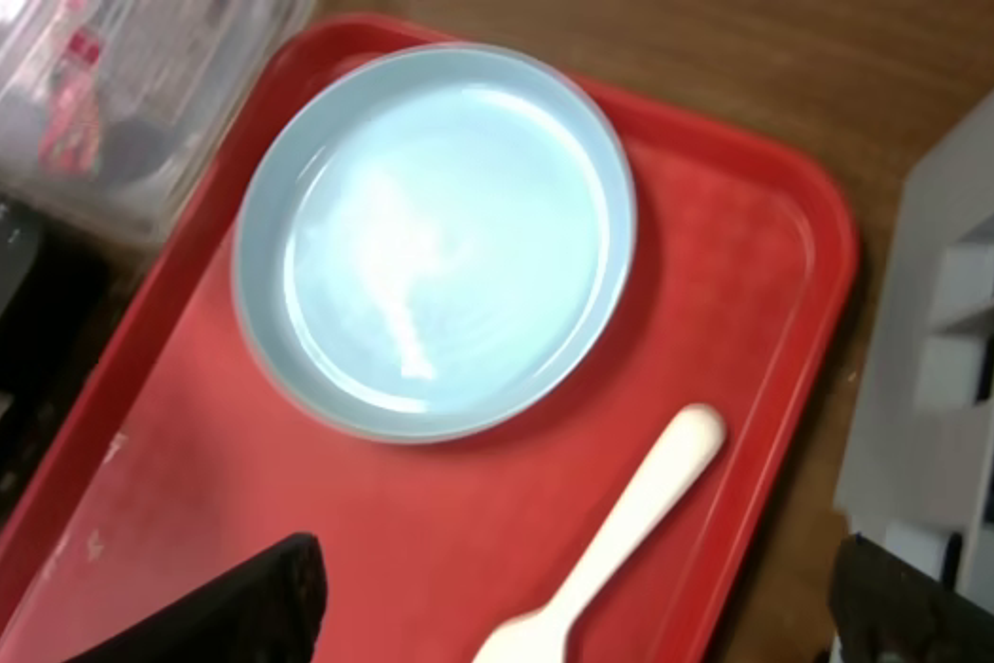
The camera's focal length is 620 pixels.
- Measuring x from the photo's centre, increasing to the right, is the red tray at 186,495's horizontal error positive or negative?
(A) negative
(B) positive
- (A) negative
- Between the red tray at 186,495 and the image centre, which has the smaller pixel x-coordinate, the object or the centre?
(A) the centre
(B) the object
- (B) the object
